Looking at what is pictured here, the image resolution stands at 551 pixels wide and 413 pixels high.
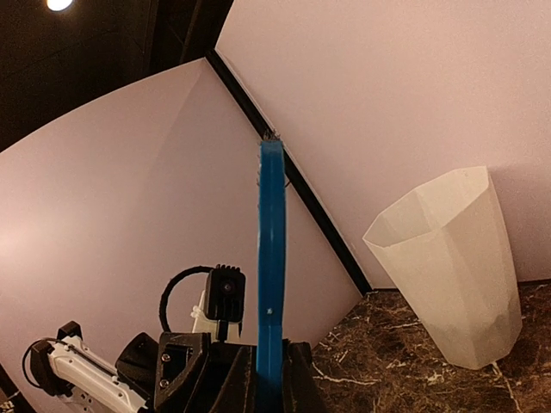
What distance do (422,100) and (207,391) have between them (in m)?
0.556

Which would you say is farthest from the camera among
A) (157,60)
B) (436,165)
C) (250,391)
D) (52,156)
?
(157,60)

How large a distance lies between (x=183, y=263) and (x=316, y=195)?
438mm

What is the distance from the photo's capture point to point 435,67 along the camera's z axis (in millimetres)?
420

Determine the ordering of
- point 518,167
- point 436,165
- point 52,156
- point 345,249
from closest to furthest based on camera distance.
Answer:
point 518,167 → point 436,165 → point 52,156 → point 345,249

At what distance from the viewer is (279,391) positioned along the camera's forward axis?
7.5 cm

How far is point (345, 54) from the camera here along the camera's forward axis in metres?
0.550

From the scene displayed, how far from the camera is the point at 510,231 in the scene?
432 millimetres

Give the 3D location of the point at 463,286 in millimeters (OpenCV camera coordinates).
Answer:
(251, 102, 311)

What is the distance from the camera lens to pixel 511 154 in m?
0.380

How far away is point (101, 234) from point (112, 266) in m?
0.085

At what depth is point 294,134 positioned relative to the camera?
826mm

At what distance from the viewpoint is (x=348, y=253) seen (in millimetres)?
907

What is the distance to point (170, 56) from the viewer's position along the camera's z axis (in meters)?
2.735

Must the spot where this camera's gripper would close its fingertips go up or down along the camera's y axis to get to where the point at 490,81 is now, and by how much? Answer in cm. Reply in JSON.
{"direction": "up", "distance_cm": 25.5}

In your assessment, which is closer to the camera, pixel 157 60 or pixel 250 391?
pixel 250 391

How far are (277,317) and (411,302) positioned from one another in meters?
0.405

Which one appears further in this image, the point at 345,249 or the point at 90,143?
the point at 345,249

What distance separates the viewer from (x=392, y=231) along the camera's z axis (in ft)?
1.595

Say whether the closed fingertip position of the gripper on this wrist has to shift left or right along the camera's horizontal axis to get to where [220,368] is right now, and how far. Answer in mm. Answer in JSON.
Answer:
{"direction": "left", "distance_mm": 40}

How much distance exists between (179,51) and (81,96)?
1.370 meters

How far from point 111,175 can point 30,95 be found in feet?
9.145

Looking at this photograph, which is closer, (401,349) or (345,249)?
(401,349)

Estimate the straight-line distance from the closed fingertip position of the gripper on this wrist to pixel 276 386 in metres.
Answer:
0.018

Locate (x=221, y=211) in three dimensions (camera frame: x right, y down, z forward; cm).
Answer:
(-12.5, 1.1, 80.2)

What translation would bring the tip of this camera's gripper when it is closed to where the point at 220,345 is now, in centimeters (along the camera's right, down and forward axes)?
(-4.1, 7.0, 14.4)

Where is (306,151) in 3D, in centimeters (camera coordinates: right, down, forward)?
(11.0, -15.7, 82.4)
